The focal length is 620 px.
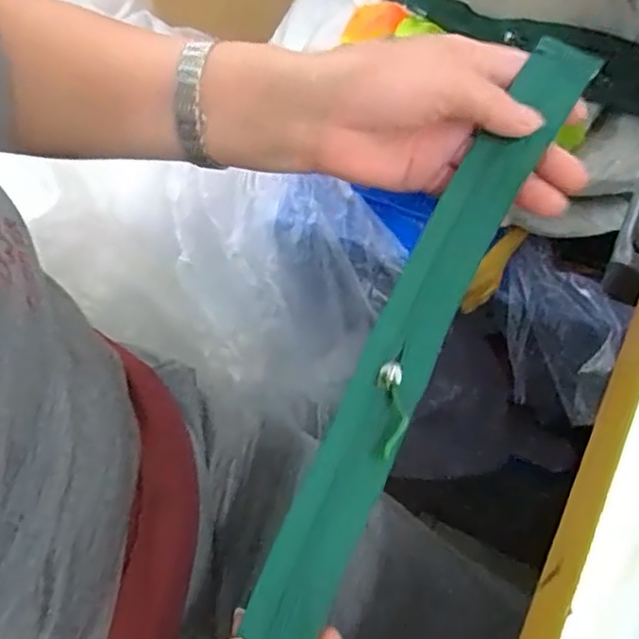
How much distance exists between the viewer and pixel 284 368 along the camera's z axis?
62.3 cm

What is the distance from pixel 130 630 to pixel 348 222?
1.236ft

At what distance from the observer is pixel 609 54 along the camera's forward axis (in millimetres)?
554

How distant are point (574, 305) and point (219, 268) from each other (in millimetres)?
326

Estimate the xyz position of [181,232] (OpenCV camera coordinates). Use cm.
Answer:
(-13.5, -8.5, 60.7)

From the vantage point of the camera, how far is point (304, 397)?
62.1 cm

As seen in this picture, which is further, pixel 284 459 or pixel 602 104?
pixel 602 104

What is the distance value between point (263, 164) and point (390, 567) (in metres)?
0.23

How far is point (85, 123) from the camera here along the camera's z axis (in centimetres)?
31.7

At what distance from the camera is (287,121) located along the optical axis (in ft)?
0.93

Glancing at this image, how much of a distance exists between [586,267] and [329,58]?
349 mm

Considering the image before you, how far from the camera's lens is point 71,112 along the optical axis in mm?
316

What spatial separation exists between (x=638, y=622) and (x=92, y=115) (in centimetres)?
31.8

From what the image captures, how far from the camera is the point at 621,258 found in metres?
0.30

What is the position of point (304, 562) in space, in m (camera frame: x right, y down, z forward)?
(-0.006, 0.098, 0.245)

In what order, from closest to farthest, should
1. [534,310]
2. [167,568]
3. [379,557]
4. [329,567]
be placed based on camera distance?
[329,567], [167,568], [379,557], [534,310]

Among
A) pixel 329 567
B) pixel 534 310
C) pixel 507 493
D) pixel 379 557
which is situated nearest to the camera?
pixel 329 567

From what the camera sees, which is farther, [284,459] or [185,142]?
[284,459]

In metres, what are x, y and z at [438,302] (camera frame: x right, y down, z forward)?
(0.055, -0.008, 0.288)

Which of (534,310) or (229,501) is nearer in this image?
(229,501)

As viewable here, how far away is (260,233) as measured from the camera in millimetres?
568

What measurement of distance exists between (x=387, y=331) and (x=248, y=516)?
0.14 meters

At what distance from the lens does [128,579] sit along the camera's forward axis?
28.7 cm
